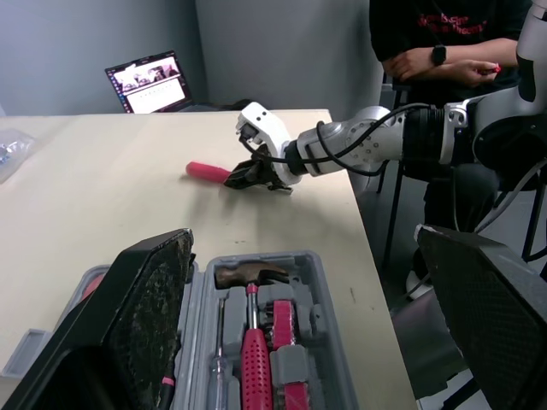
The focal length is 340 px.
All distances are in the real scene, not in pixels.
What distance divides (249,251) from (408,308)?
8.72 inches

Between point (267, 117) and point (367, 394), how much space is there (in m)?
0.325

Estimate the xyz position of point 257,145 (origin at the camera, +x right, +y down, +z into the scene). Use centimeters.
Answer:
(-3.0, -9.2, 52.6)

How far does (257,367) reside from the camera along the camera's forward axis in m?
0.253

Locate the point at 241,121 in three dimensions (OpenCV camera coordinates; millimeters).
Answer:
(-44, -104, 422)

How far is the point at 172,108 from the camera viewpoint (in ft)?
3.436

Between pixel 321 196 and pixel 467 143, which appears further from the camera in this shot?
pixel 321 196

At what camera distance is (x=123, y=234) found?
0.412 metres

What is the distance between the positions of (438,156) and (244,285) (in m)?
0.238

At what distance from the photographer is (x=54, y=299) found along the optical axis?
32.9 cm

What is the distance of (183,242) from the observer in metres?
0.097

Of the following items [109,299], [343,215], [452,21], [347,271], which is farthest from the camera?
[452,21]

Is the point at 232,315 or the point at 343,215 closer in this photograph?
the point at 232,315

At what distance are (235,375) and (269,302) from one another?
2.72 inches

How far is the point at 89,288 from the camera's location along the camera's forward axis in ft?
1.076

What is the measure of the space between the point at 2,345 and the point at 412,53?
1.011m

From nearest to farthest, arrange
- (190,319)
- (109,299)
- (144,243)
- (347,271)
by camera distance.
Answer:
(109,299), (144,243), (190,319), (347,271)

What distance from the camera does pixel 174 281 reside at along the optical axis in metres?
0.087

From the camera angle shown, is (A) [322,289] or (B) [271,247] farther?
(B) [271,247]

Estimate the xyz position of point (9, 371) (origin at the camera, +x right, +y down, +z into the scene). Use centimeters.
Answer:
(-21.8, 13.6, 27.0)

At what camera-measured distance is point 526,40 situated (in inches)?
10.23

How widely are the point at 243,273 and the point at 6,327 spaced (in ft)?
0.732

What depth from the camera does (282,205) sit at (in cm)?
44.6
